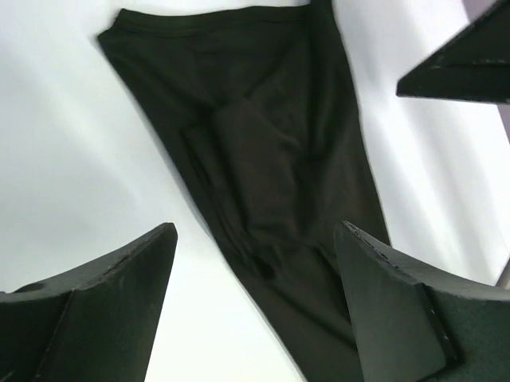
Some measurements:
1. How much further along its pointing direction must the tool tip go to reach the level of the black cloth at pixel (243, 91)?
14.3cm
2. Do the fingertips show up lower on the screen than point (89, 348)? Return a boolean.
false
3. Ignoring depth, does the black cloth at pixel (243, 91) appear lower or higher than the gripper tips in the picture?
higher
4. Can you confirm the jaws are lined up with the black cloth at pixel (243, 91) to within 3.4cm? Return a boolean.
true
